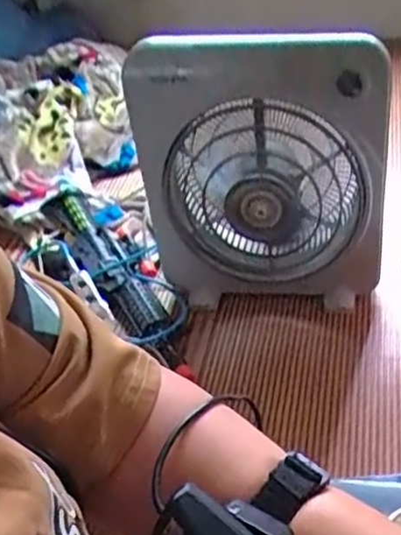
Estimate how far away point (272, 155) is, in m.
0.797
